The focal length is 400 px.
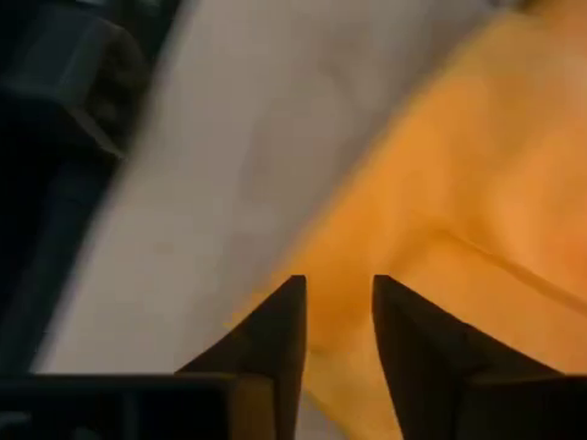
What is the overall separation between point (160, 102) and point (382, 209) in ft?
0.403

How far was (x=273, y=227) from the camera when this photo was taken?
0.185m

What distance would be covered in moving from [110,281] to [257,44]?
14.4cm

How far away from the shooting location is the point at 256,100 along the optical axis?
8.16 inches

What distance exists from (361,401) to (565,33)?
238 mm

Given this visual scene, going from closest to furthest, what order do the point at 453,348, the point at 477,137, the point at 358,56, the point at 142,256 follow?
the point at 453,348 → the point at 142,256 → the point at 477,137 → the point at 358,56

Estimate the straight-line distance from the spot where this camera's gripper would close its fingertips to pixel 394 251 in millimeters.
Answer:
78

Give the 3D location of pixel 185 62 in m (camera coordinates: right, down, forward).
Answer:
(-0.057, -0.083, 0.212)

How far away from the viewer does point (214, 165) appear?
19.4 centimetres

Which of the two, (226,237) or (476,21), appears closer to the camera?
(226,237)

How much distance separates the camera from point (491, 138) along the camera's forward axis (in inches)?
7.83

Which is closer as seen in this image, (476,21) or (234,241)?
(234,241)

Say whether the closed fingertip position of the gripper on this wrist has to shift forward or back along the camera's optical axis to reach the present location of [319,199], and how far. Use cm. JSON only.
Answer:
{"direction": "forward", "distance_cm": 8.2}

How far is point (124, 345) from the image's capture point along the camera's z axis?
16.4 cm

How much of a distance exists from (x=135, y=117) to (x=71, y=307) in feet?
0.296

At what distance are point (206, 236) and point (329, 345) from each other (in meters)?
0.072

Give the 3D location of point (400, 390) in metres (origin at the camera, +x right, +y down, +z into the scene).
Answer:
(0.023, 0.036, 0.083)

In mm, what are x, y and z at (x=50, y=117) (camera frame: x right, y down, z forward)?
(-92, -39, 153)

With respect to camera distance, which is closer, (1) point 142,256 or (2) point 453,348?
(2) point 453,348

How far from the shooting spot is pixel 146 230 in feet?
0.592

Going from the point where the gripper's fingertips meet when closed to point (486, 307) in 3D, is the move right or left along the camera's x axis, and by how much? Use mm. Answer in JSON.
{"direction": "right", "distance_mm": 70}

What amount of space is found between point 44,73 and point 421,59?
18.4 cm

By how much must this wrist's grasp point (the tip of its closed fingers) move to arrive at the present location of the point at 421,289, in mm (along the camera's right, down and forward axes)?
(42, 11, 65)

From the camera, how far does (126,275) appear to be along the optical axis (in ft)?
0.569

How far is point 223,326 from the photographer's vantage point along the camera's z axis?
0.169 metres

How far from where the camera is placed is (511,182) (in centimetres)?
19.0

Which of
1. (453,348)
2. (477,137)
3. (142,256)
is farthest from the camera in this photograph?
(477,137)
